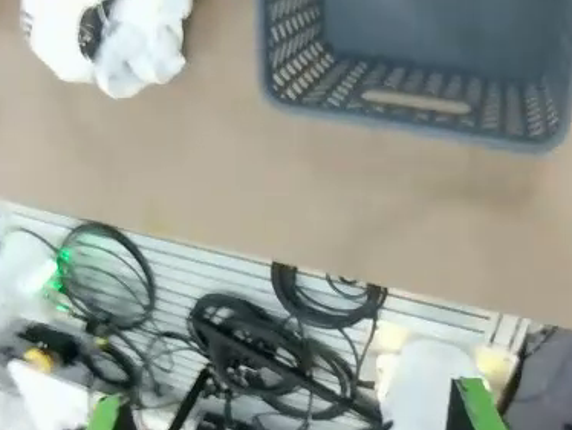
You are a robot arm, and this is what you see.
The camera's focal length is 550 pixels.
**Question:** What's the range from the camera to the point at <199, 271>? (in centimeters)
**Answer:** ~93.9 cm

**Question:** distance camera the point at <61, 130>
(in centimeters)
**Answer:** ~68.3 cm

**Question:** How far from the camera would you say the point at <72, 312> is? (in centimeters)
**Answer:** ~106.4 cm

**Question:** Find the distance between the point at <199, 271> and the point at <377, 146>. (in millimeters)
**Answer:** ~493 mm

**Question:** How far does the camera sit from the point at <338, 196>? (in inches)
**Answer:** ~23.0 in

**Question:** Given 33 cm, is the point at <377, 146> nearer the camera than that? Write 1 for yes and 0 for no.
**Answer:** 0

